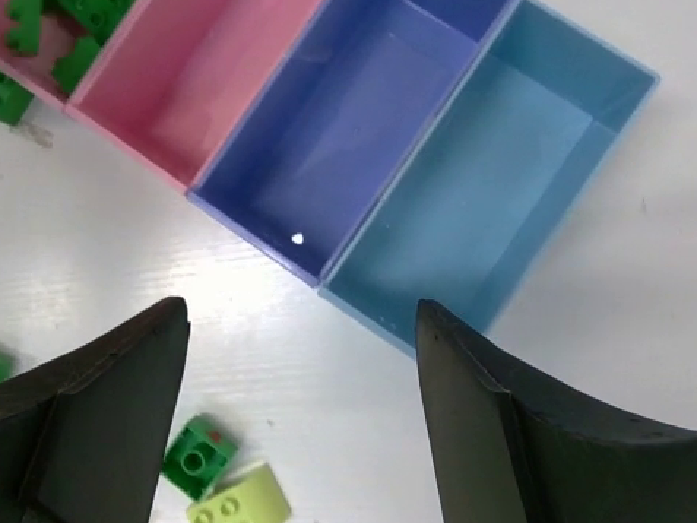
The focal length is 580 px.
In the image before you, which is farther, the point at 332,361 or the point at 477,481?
the point at 332,361

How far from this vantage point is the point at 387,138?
328mm

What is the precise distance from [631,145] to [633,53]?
0.053m

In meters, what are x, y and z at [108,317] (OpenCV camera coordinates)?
(-0.143, 0.033, 0.336)

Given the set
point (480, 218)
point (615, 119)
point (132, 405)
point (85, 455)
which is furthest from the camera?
point (480, 218)

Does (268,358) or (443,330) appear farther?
(268,358)

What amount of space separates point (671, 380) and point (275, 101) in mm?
261

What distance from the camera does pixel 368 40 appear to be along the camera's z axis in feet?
1.079

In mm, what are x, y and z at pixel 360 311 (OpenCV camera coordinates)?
(5, 23, 261)

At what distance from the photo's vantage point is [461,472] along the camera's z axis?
4.04 inches

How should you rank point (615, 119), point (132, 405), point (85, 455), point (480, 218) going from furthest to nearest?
point (480, 218), point (615, 119), point (132, 405), point (85, 455)

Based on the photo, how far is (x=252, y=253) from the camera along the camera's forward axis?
333 mm

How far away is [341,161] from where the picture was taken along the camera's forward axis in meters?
0.329

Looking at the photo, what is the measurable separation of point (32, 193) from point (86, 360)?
0.288 meters

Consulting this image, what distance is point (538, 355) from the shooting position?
0.326 meters

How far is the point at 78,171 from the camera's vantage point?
1.109 feet

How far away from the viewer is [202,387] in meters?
0.333

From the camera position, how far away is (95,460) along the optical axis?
0.091m

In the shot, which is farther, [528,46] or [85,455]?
[528,46]

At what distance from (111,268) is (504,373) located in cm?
29.3

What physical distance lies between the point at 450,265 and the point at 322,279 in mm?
97

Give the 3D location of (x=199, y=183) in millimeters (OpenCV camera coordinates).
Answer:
(-70, -37, 265)

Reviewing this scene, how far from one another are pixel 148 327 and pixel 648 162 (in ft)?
0.994
